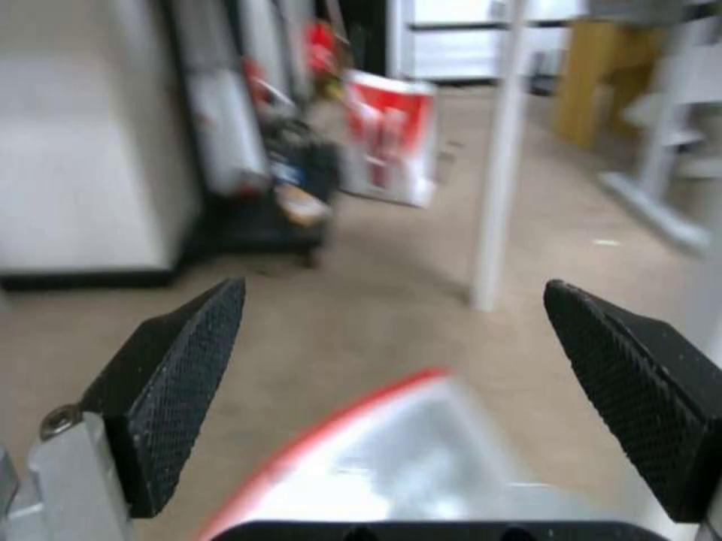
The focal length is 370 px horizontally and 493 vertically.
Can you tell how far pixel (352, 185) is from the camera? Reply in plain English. From the lens, pixel (352, 185) is about 127 centimetres away.
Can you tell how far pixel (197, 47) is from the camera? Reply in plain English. From the lens, pixel (197, 47) is about 90 centimetres away.
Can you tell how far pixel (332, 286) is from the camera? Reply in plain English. From the lens, pixel (332, 286) is about 92 centimetres away.
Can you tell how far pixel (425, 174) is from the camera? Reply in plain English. From the lens, pixel (425, 174) is about 125 centimetres away.
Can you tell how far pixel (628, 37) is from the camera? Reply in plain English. From the lens, pixel (628, 37) is about 145 centimetres away.
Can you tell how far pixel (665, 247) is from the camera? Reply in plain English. From the lens, pixel (665, 247) is about 97 centimetres away.
